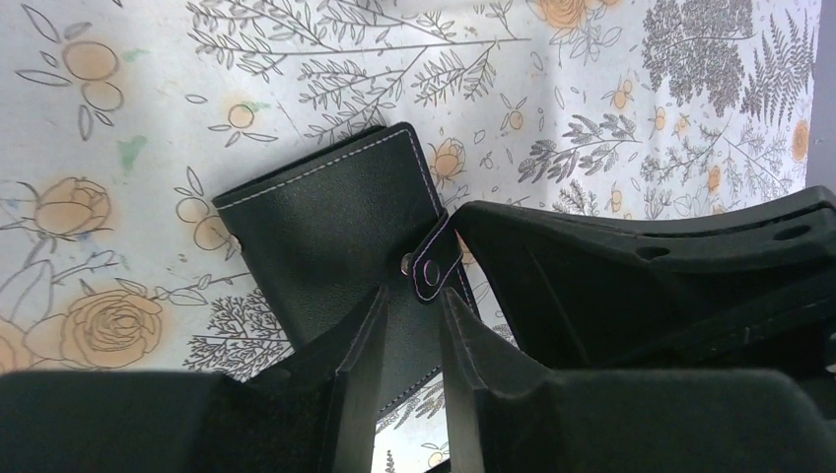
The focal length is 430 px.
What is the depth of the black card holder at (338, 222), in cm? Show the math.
Real size ≈ 7.6 cm
Edge pixels: (275, 316), (455, 238)
Apparent size = √((455 - 275)² + (316 - 238)²) = 196 px
Distance from the camera = focal length · real size / apparent size = 430 · 7.6 / 196 = 16.7 cm
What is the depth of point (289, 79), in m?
0.154
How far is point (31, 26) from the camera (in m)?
0.116
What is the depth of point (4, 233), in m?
0.119
